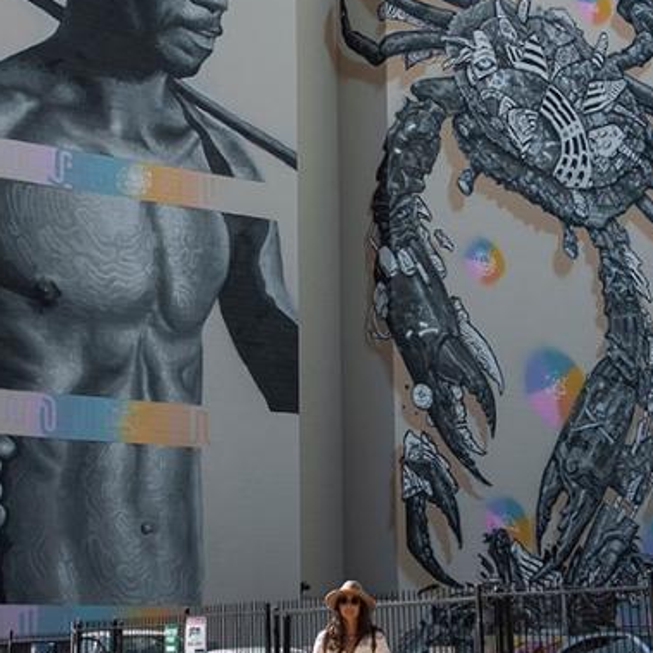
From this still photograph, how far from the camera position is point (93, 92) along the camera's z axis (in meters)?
43.8

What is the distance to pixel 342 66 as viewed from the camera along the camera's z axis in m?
52.0

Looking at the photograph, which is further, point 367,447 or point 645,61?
point 645,61

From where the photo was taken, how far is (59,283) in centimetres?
4191

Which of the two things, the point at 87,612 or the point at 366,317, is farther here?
the point at 366,317

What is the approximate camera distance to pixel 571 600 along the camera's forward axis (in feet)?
59.2

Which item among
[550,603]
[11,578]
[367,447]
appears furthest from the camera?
[367,447]

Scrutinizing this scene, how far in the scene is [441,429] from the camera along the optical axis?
47.3 meters

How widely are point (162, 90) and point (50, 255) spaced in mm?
6732

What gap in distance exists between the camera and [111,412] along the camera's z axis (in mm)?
41693

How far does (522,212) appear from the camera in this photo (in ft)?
170

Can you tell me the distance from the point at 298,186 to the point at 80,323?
34.7ft

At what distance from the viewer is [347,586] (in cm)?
1027

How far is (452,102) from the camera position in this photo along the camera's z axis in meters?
50.7

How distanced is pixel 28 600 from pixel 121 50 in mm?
16487

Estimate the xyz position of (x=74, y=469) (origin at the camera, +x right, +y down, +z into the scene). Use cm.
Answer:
(-681, 387, 4059)

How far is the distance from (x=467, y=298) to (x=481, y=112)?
6625 mm

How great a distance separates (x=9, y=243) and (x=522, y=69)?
20.8 m

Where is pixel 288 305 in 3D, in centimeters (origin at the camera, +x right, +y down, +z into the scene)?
(-115, -62, 4553)

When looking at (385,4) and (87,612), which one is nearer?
(87,612)

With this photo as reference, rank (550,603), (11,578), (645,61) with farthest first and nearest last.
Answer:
1. (645,61)
2. (11,578)
3. (550,603)

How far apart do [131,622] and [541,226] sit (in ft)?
104

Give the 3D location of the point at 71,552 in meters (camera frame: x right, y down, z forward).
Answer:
(-6.81, 6.03, 39.98)
